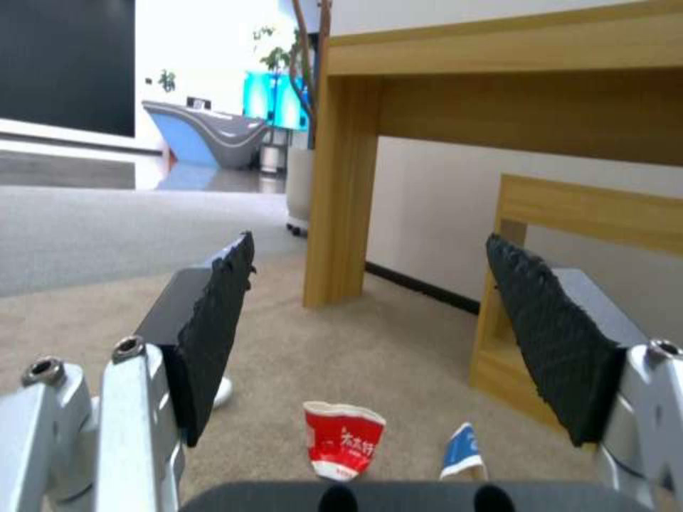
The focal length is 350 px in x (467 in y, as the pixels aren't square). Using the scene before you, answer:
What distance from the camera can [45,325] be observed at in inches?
38.58

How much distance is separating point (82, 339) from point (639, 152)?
165.8 centimetres

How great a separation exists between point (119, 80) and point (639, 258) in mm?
6563

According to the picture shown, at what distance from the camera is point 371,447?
26.02 inches

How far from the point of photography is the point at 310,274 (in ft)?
4.49

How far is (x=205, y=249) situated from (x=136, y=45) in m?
5.06

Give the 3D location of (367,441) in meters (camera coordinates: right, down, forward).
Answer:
(0.047, 0.274, 0.664)

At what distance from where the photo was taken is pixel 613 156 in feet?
3.42

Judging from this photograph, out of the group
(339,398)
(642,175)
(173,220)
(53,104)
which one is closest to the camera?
(339,398)

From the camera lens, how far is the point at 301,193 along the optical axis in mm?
2470

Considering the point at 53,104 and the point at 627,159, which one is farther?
the point at 53,104

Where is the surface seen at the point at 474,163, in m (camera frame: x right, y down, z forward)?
(0.614, -0.315, 1.609)

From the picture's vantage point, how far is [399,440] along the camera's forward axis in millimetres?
781

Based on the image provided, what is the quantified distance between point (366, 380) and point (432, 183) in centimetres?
100.1

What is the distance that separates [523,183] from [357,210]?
75.7 cm

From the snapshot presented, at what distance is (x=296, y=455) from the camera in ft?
2.30

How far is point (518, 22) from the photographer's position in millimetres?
883

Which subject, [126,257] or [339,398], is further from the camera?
[126,257]

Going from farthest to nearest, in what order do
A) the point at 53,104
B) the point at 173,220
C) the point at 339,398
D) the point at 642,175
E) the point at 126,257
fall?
the point at 53,104 > the point at 173,220 > the point at 126,257 > the point at 642,175 > the point at 339,398

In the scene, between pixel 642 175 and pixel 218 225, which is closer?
pixel 642 175

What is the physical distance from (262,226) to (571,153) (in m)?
2.05

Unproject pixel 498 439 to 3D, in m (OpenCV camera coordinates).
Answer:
(0.379, 0.342, 0.834)

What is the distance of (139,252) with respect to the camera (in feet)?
5.51
